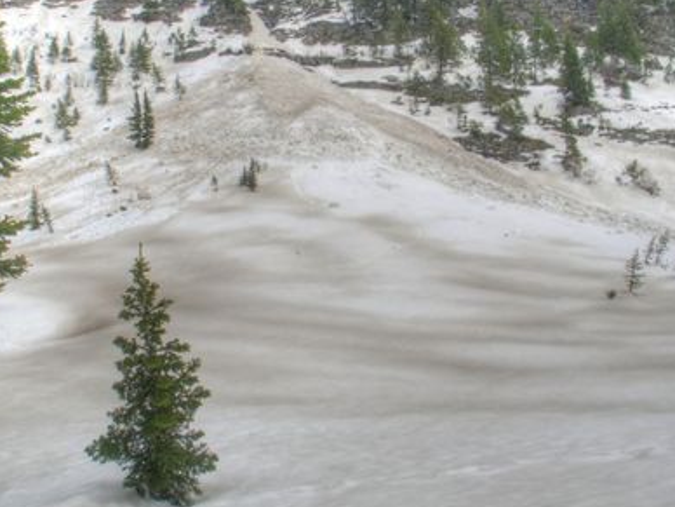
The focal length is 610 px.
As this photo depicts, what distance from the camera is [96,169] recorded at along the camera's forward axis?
183 feet

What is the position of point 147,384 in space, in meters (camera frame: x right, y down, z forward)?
(-2.77, 1.88, 8.82)

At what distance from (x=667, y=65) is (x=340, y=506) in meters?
86.7

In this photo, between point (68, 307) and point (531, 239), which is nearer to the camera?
point (68, 307)

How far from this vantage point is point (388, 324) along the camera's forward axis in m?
23.7

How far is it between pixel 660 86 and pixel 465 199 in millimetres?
45258

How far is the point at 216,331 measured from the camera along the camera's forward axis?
75.2 ft

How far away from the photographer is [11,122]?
10617mm

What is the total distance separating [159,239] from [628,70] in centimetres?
6440

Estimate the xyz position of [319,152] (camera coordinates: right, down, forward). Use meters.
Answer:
(-1.67, -8.85, 53.04)

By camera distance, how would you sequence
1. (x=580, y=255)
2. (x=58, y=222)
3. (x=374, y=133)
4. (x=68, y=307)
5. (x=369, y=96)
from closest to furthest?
(x=68, y=307) → (x=580, y=255) → (x=58, y=222) → (x=374, y=133) → (x=369, y=96)

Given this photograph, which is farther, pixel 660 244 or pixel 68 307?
pixel 660 244

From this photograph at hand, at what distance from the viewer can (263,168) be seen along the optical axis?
5089cm

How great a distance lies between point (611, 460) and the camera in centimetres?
845

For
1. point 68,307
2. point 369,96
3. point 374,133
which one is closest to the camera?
point 68,307

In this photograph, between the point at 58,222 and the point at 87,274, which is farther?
the point at 58,222

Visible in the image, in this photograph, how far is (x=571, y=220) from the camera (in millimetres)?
43332

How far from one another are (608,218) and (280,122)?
1163 inches

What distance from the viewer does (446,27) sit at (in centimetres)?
7616

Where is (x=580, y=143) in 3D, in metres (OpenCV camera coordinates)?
(22.70, -10.47, 59.57)

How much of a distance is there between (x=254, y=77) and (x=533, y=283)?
49428 mm

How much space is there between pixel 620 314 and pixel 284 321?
12.6m

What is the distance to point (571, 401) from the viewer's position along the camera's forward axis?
1438 cm
